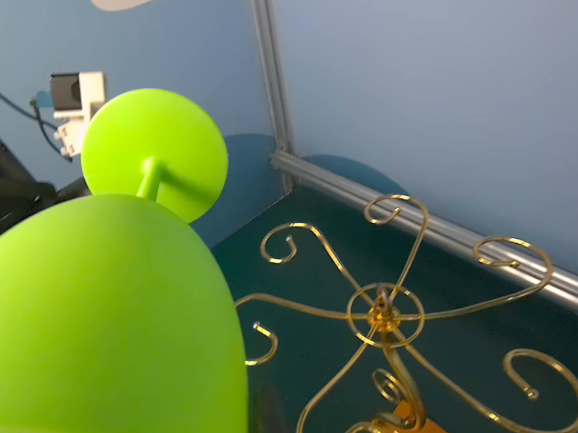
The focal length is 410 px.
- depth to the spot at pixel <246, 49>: 0.878 metres
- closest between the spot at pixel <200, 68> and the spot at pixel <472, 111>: the spot at pixel <472, 111>
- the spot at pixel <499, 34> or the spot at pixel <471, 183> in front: the spot at pixel <499, 34>
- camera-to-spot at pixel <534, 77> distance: 0.569 metres
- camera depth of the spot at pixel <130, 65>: 0.720 metres
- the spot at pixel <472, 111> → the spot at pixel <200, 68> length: 0.513 metres
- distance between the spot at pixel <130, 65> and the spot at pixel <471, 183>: 0.637 metres
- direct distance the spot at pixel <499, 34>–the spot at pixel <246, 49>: 0.502 metres
